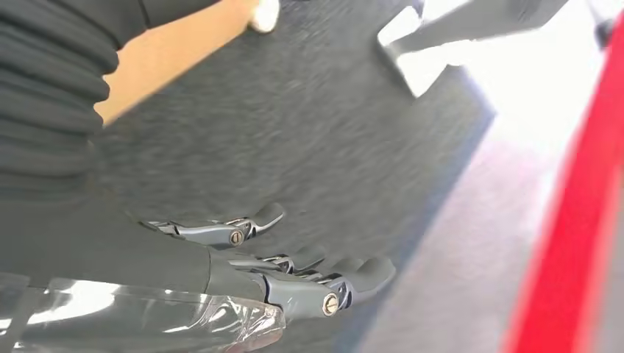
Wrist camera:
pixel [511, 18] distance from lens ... 0.95m
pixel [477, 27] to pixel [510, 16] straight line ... 0.10m
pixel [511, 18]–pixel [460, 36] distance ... 0.16m
